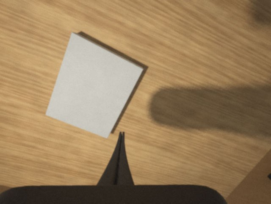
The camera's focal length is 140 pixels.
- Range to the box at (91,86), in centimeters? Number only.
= 27.1
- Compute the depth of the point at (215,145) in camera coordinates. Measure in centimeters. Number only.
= 36.9
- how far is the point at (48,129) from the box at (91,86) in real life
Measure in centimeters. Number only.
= 16.1
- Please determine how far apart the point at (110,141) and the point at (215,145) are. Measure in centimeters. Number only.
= 26.4
